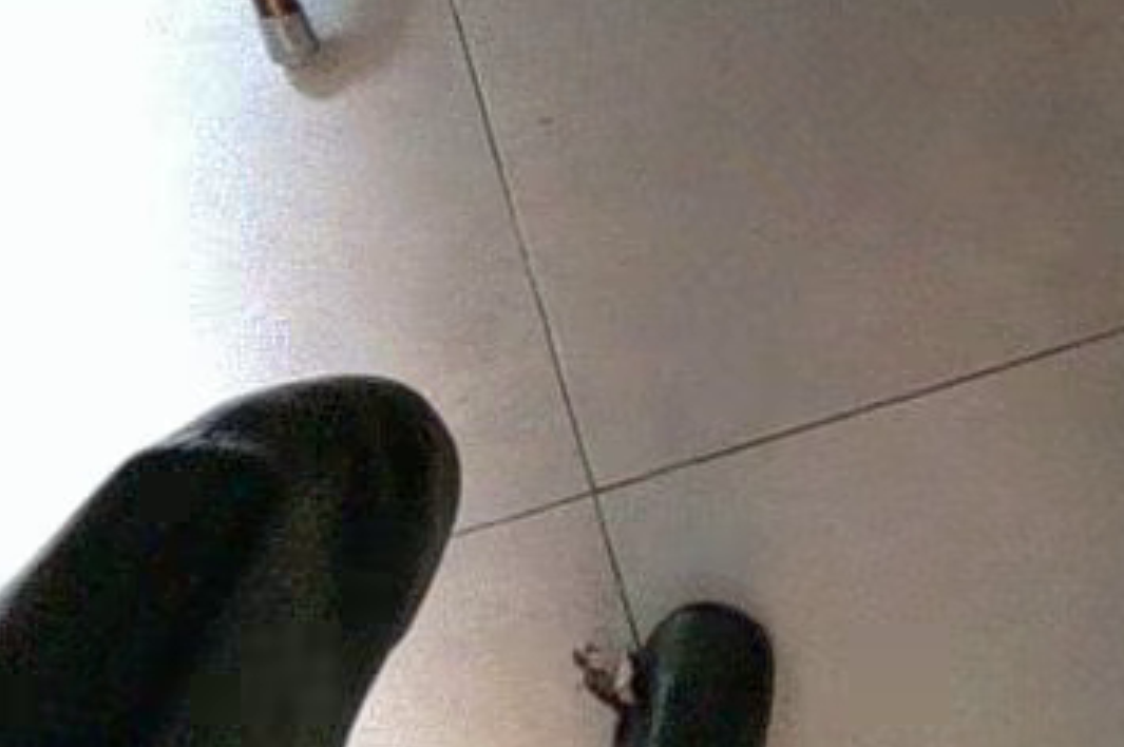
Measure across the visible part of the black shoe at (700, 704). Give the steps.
True span ~ 6.6 cm
Edge pixels: (633, 689), (768, 721)
Span in pixels = sqrt((768 - 633)**2 + (721 - 689)**2) = 139 px
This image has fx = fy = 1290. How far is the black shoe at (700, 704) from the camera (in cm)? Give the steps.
Distance from the camera = focal length * true span / span in pixels = 1290 * 6.6 / 139 = 61.3 cm
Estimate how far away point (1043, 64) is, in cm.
64.9
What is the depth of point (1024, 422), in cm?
63.0
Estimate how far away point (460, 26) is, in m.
0.649
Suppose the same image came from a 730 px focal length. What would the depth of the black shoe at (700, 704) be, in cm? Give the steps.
Distance from the camera = focal length * true span / span in pixels = 730 * 6.6 / 139 = 34.7 cm
